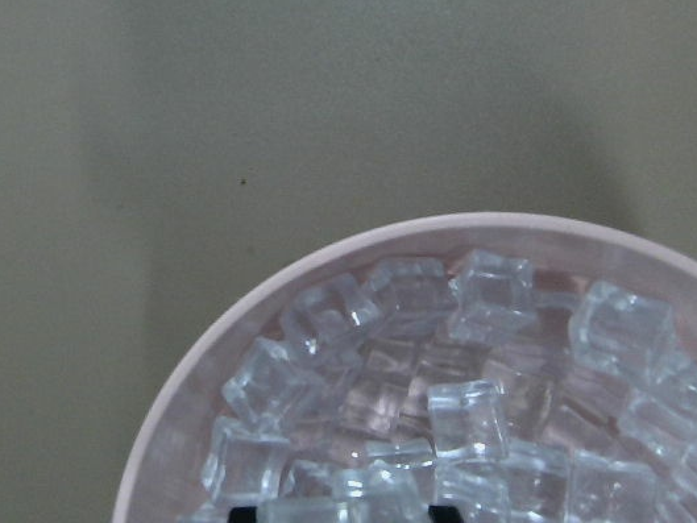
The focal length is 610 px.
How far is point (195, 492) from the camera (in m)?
0.194
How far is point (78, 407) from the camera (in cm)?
26.7
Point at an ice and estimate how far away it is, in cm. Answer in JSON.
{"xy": [467, 414], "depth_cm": 20.3}
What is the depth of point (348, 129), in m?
0.250
